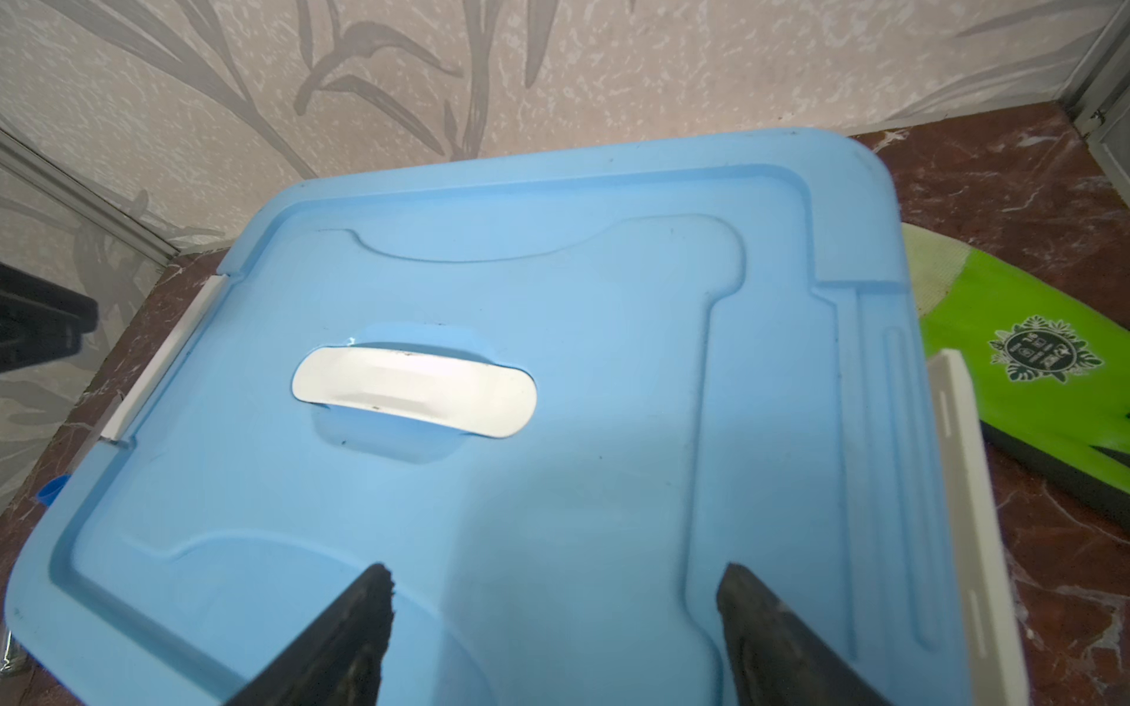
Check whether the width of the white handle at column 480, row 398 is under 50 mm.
yes
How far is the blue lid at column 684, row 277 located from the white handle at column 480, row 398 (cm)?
My estimate is 8.3 cm.
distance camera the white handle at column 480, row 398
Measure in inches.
Maybe 5.6 in.
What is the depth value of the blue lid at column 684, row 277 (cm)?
14.0 cm, roughly.
